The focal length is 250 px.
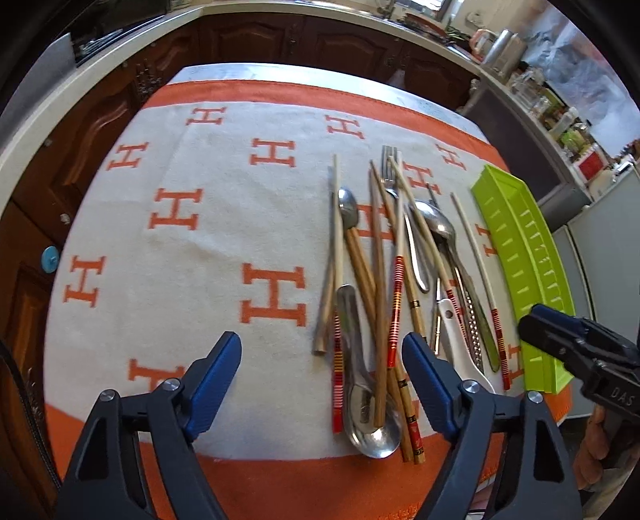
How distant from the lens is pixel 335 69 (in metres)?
0.68

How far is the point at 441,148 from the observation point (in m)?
0.31

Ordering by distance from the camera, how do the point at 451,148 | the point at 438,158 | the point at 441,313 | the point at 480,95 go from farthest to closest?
the point at 480,95 > the point at 451,148 > the point at 438,158 > the point at 441,313

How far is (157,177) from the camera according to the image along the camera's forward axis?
0.625 ft

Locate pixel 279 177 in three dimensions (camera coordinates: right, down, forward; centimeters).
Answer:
(-3.7, -8.8, 21.7)

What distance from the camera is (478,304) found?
204 millimetres

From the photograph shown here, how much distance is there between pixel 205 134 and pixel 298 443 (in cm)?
30.4

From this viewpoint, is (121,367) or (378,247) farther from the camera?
(378,247)

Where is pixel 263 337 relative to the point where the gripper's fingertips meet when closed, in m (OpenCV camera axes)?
(-0.037, 0.010, 0.030)

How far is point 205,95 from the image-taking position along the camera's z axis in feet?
0.84

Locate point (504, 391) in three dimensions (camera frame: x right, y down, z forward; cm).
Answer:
(19.5, 12.5, 18.0)

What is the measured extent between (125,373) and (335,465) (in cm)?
16.4

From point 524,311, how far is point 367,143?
276 mm

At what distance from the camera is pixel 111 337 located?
13.1cm

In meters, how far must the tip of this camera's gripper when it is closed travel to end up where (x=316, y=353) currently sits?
0.04

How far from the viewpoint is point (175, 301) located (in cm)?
15.5

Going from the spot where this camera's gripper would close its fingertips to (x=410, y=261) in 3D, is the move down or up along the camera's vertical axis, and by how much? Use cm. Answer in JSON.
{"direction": "up", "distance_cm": 4.4}

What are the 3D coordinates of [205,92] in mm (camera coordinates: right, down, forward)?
(-164, -260, 258)

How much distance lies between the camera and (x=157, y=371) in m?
0.13

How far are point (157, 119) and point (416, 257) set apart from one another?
35.2 cm

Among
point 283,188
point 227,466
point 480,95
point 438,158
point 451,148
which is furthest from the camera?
point 480,95

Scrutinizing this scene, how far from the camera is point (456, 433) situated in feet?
0.18

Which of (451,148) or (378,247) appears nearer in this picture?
(378,247)

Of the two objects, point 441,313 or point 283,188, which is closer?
point 441,313

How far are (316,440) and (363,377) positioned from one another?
0.183 ft

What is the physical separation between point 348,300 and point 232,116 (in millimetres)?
261

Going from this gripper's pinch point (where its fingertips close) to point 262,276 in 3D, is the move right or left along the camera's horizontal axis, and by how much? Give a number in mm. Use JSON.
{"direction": "left", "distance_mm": 41}
